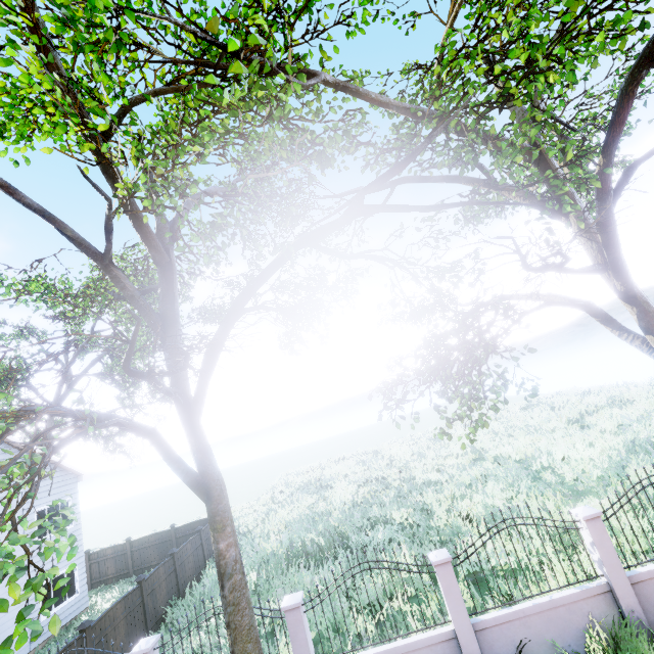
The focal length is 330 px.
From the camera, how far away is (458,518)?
13.1 metres

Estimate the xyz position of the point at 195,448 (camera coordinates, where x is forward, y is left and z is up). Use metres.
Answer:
(7.10, 2.85, -2.63)

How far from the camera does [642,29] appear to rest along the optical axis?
138 inches

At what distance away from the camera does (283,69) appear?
261 inches

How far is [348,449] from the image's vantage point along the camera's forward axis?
47.2 m

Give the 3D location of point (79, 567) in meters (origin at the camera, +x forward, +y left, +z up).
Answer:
(15.92, 12.07, -11.72)

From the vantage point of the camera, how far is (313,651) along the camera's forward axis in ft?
22.5

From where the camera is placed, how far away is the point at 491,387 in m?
6.38

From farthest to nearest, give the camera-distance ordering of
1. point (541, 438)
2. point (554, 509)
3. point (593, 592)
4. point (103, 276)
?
point (541, 438)
point (554, 509)
point (103, 276)
point (593, 592)

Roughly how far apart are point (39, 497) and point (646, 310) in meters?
23.0

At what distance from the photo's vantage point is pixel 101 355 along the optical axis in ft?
104

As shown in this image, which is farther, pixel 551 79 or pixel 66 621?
pixel 66 621

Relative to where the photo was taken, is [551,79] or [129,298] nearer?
[551,79]

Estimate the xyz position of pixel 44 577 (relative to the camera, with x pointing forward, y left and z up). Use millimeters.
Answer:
(2980, 2575, -2287)

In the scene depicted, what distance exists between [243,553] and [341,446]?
38830 millimetres

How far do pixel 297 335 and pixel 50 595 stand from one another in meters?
16.5

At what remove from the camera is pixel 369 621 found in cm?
930

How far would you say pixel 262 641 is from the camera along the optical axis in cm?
953

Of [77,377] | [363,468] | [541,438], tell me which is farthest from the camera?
[77,377]

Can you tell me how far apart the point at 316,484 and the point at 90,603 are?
16298 millimetres

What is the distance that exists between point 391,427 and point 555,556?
5010 centimetres

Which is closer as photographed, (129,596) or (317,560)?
(129,596)

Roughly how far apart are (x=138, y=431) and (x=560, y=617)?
943 cm
